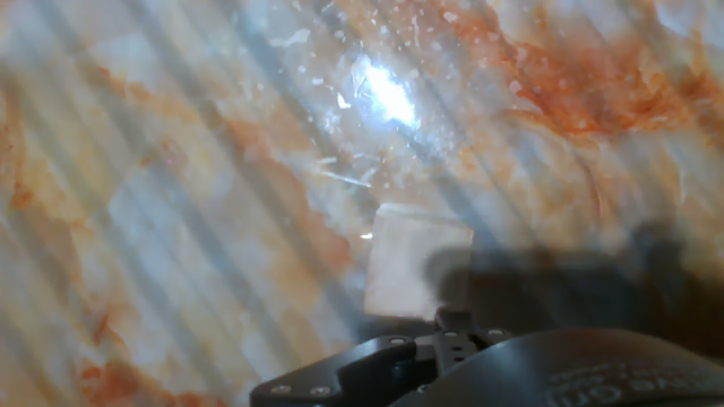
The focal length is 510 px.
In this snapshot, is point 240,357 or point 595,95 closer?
point 595,95

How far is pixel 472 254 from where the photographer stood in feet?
0.963

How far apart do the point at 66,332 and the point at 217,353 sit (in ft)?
0.306

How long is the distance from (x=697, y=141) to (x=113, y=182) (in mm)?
332

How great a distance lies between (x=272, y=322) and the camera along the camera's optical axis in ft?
0.992

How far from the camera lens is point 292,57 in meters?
0.293

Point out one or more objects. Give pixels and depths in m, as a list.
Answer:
- small block (415,275): 0.296 m

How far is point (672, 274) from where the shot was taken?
11.33 inches

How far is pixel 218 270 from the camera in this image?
11.90 inches

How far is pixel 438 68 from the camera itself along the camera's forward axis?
0.288 meters

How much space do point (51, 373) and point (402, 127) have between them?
10.19 inches

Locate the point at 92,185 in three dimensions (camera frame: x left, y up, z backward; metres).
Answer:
(0.164, 0.012, -0.304)

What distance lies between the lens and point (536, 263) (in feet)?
0.957

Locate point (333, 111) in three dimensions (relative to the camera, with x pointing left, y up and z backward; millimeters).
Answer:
(21, 54, -293)

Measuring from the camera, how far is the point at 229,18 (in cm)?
29.4

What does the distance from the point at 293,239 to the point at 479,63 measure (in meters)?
0.145

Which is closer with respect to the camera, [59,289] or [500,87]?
[500,87]
